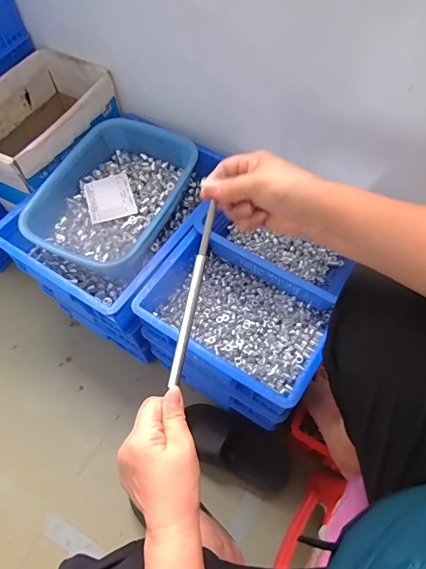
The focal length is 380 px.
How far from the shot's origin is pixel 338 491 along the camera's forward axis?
0.660 m

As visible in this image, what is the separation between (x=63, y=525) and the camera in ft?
2.412

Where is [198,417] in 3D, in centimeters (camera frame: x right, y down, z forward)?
(-2.9, 26.7, 77.1)

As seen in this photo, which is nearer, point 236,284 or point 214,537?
point 214,537

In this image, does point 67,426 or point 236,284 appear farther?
point 67,426

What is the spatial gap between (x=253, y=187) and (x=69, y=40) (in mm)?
695

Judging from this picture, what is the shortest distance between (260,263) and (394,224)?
305 millimetres

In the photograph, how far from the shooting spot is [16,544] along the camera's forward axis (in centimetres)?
73.2

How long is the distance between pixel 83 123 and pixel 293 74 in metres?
0.426

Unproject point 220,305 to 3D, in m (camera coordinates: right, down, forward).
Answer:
(0.014, 0.039, 0.722)

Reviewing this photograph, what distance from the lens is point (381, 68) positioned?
54.9 centimetres

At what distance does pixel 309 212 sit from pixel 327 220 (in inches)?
0.71

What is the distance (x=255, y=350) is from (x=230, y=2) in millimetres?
561

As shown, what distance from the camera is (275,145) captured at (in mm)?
770

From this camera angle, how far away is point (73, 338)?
936 mm

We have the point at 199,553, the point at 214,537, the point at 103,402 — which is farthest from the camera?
the point at 103,402

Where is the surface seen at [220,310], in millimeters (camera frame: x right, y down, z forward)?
(14, 49, 719)

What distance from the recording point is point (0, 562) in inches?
28.52

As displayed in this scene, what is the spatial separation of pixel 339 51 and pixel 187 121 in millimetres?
357

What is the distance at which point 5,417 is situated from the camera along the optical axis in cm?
84.3

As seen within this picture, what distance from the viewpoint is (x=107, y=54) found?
779 millimetres

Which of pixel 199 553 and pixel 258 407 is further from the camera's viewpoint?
pixel 258 407

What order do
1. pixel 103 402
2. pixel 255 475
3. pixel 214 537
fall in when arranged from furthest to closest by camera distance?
pixel 103 402
pixel 255 475
pixel 214 537
